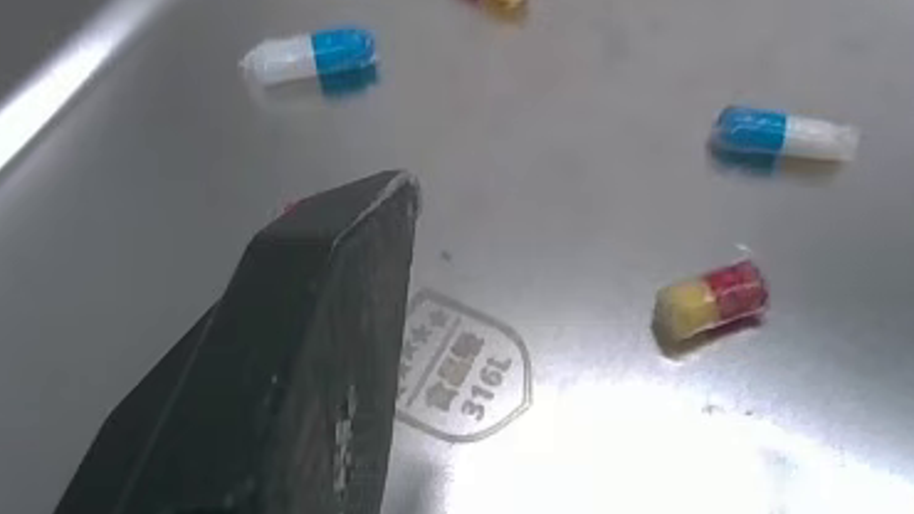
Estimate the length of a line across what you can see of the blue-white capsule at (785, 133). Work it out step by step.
Actual span ≈ 2.4 cm
Edges: (715, 128), (855, 138)
Span in pixels = √((855 - 715)² + (138 - 128)²) = 140 px
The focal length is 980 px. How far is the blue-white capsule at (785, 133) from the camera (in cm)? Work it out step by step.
Distance = focal length · actual span / span in pixels = 980 · 2.4 / 140 = 16.8 cm
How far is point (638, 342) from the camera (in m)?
0.145
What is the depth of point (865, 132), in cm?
17.2
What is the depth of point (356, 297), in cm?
8.0
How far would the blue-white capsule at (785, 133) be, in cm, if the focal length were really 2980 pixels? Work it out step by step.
Distance = focal length · actual span / span in pixels = 2980 · 2.4 / 140 = 51.1 cm
